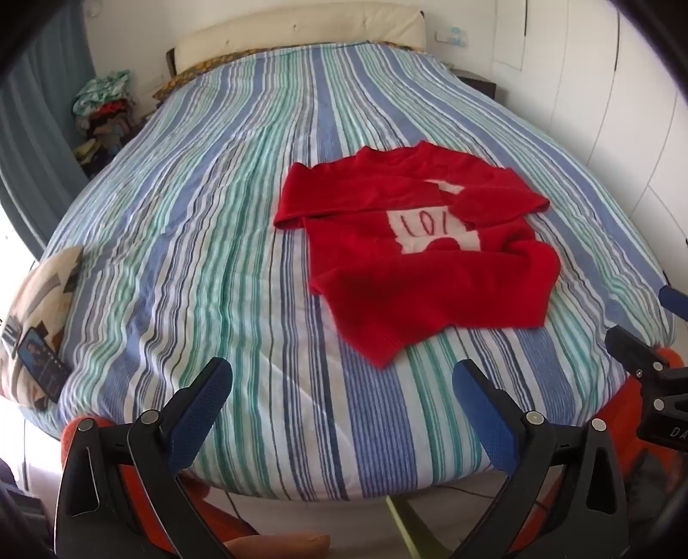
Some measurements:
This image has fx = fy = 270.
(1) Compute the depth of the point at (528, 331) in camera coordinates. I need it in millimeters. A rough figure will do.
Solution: approx. 251 mm
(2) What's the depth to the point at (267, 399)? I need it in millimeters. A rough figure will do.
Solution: approx. 227 mm
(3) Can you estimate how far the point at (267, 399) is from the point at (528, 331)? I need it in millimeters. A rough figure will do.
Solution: approx. 296 mm
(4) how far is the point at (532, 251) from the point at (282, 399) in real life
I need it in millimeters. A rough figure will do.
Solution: approx. 359 mm
